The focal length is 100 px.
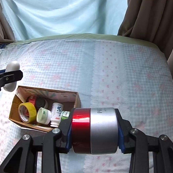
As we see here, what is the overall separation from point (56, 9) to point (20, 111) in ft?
2.92

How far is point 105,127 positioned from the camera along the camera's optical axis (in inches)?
3.36

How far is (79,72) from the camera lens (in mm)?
552

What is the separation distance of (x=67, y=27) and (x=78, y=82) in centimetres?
70.4

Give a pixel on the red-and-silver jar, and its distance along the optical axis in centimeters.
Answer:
[95,130], 8.4 centimeters

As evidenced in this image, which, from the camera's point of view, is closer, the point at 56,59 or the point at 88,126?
the point at 88,126

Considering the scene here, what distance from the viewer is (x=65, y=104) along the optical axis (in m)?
0.47

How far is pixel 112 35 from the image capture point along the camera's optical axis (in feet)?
2.28

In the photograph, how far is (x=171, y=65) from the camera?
64.4 centimetres

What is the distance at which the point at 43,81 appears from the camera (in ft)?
1.78

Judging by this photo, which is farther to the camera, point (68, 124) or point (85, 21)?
point (85, 21)

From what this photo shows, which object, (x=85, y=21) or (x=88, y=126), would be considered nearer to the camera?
(x=88, y=126)

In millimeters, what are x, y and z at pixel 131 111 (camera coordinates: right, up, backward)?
(203, -117, -426)

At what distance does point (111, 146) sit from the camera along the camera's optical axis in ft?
0.27

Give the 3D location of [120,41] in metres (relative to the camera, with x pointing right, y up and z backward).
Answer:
(0.233, 0.320, -0.648)

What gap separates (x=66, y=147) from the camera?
67 mm

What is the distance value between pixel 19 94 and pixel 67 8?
0.81 metres

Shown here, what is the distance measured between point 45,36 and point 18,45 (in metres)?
0.29

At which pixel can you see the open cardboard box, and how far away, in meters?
(77,99), 0.388 meters
